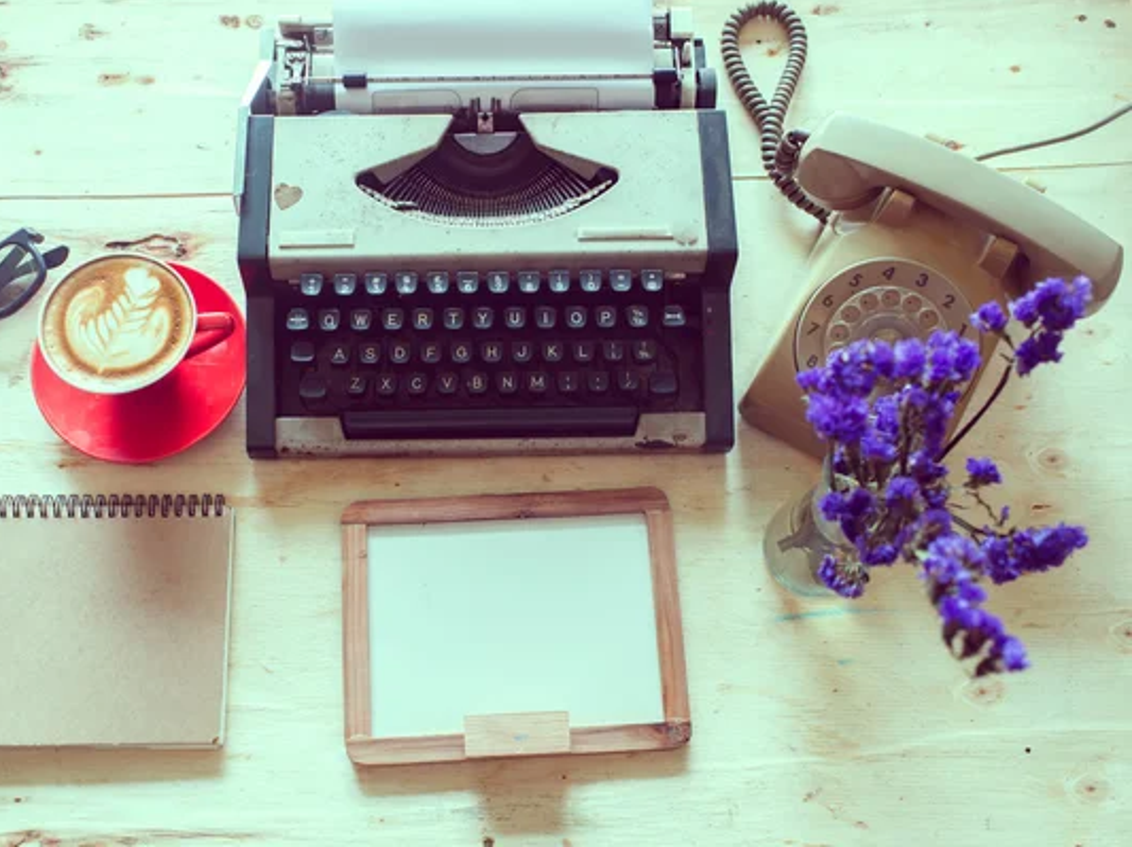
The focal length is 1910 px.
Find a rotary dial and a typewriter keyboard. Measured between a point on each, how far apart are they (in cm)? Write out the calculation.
Rotary dial: pixel (878, 308), depth ≈ 110.9 cm
Typewriter keyboard: pixel (489, 351), depth ≈ 112.3 cm
Gap across the image ≈ 22.7 cm
Depth gap = 112.3 - 110.9 = 1.4 cm
Distance = sqrt(gap across the image^2 + depth gap^2) = sqrt(22.7^2 + 1.4^2) = 22.7 cm
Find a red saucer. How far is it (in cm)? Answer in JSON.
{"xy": [158, 402], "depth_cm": 115.7}
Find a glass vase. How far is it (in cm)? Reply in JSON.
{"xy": [803, 540], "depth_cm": 108.9}
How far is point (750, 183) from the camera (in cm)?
121.9
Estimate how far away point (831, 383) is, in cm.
93.1
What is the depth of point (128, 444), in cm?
114.6
